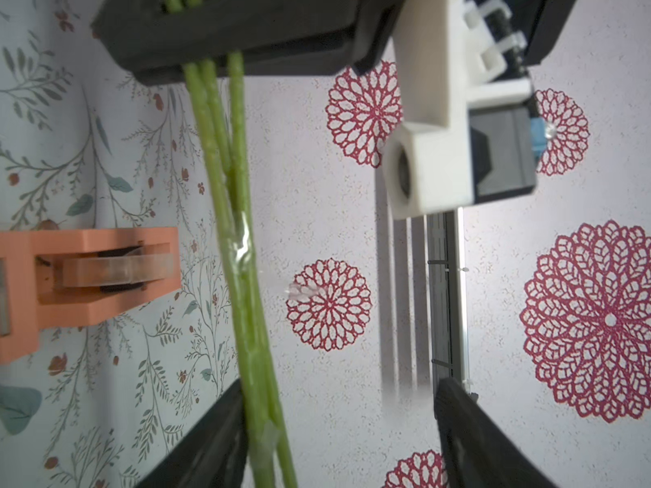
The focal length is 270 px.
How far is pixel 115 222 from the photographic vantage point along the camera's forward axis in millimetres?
232

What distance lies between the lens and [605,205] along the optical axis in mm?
521

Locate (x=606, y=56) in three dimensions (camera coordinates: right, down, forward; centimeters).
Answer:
(59.4, -36.9, 52.2)

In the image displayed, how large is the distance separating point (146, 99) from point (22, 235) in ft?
0.70

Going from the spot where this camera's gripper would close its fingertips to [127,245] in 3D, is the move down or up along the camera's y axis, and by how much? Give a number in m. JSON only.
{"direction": "up", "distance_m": 0.048}

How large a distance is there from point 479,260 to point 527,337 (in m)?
0.18

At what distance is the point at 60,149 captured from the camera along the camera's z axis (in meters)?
0.19

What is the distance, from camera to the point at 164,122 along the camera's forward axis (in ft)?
0.98

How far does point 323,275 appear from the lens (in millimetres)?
557

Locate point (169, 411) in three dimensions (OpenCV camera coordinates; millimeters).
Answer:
(-159, 160, 296)

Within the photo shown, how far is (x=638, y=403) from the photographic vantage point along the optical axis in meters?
0.52

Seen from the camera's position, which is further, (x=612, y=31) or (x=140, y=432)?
(x=612, y=31)

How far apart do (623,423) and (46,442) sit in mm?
881

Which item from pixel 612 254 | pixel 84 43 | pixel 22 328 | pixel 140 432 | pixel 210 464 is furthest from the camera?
pixel 612 254

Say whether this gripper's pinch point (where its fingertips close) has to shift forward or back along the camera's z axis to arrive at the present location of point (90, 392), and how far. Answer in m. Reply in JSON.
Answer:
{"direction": "forward", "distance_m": 0.111}

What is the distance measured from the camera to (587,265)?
1.715 ft

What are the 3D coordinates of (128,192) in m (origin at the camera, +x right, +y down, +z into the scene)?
(-0.168, -0.041, 0.247)

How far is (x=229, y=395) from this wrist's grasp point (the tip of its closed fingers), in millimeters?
39

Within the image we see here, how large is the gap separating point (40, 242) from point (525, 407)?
0.73 m

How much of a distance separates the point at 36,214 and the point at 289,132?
44.1 cm

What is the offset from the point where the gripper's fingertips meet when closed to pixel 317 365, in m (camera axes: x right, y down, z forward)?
(-0.021, 0.179, 0.462)

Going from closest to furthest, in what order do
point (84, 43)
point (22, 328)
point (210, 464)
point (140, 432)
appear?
1. point (210, 464)
2. point (22, 328)
3. point (84, 43)
4. point (140, 432)

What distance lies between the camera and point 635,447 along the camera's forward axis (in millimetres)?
517

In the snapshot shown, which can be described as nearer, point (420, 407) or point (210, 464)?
point (210, 464)

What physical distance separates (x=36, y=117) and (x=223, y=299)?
0.31 m

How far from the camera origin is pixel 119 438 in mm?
232
